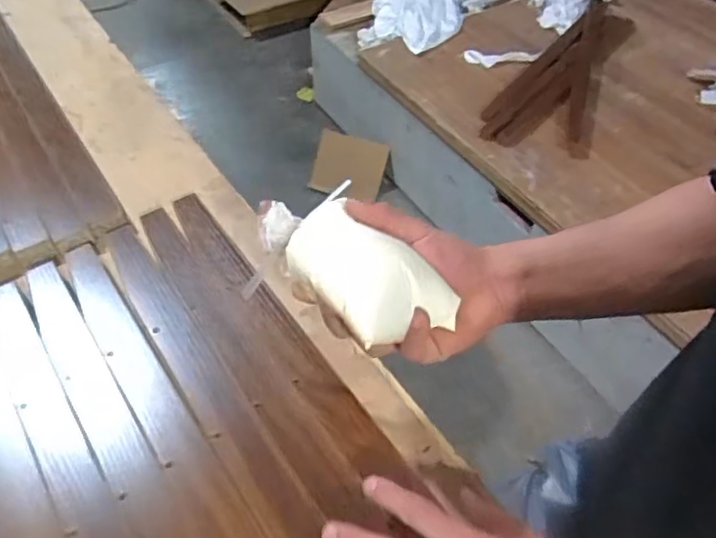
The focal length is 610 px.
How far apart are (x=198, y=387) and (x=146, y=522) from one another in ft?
0.377

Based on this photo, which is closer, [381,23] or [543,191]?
[543,191]

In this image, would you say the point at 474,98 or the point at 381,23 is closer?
the point at 474,98

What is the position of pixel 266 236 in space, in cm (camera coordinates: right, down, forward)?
(-6.8, -2.4, 45.0)

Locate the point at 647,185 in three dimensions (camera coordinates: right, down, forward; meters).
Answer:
(0.679, -0.195, 1.420)

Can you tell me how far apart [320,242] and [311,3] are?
2565mm

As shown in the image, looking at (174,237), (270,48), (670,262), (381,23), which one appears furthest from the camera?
(270,48)

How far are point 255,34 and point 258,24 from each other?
0.203 ft

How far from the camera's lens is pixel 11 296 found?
23.66 inches

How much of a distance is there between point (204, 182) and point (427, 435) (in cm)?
39.6

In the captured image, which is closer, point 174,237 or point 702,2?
point 174,237

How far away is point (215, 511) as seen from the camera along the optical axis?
455 millimetres

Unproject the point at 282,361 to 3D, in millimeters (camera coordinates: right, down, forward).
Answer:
(-67, 82, 538)

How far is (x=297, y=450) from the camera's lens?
0.485 m

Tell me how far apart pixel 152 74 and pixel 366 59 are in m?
0.907

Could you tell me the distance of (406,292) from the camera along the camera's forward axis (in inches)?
15.49

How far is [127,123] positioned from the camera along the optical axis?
795 millimetres

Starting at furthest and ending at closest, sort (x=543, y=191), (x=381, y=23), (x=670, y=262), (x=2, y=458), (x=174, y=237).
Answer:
(x=381, y=23) → (x=543, y=191) → (x=174, y=237) → (x=2, y=458) → (x=670, y=262)

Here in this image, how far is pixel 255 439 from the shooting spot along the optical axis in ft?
1.616

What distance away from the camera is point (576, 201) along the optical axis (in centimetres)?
138.4

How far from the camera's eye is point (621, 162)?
4.891ft

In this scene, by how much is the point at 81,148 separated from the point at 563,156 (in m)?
1.140

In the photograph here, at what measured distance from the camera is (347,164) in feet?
6.000
